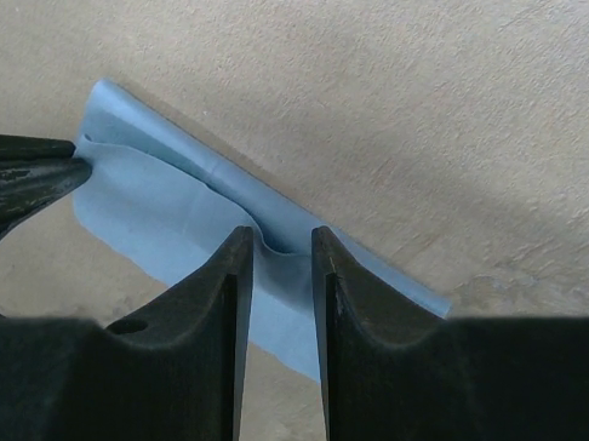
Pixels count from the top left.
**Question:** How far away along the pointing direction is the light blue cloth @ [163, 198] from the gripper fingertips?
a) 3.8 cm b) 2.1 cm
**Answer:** b

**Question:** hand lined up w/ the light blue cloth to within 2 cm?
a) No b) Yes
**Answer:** a

